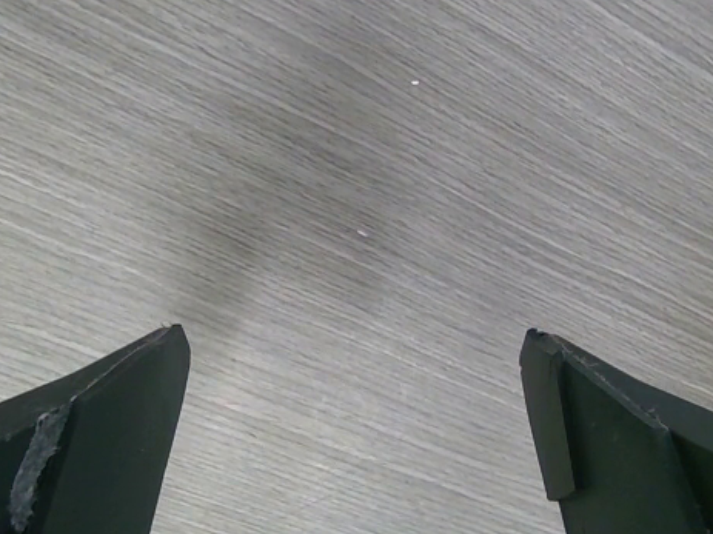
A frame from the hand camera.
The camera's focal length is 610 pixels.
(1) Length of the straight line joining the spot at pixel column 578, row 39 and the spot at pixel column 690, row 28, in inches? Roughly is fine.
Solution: Just about 2 in.
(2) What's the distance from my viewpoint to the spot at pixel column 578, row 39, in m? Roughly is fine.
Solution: Looks like 0.25 m.
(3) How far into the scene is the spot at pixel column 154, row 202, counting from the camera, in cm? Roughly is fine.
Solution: 23 cm from the camera.
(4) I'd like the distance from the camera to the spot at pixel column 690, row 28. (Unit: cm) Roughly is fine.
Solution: 26 cm, roughly.
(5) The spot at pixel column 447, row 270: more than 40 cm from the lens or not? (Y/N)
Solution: N
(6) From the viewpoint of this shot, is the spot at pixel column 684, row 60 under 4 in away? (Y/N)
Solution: N
